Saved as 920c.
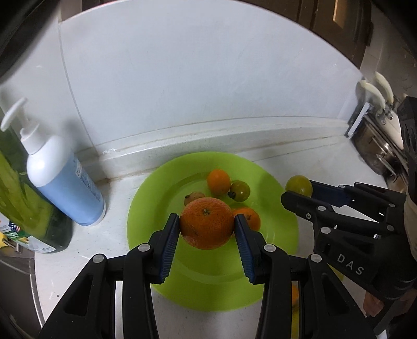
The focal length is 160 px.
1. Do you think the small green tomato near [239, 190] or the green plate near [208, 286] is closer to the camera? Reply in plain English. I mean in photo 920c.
Pretty sure it's the green plate.
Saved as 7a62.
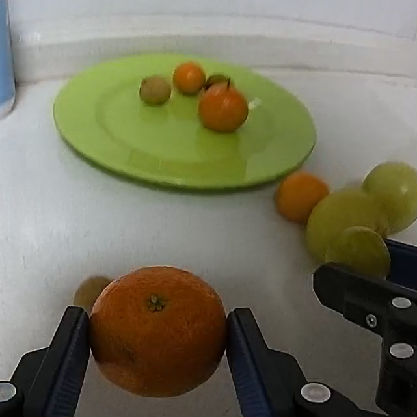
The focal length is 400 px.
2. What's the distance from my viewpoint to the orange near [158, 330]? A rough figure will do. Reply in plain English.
About 104 millimeters.
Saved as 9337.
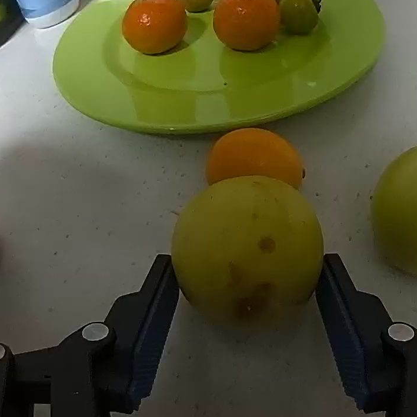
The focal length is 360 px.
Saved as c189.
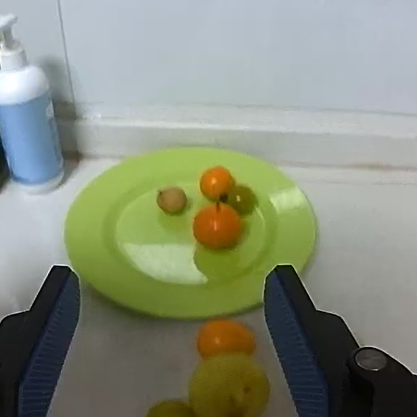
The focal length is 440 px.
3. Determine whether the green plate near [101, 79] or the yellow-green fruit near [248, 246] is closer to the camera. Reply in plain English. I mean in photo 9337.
Pretty sure it's the yellow-green fruit.
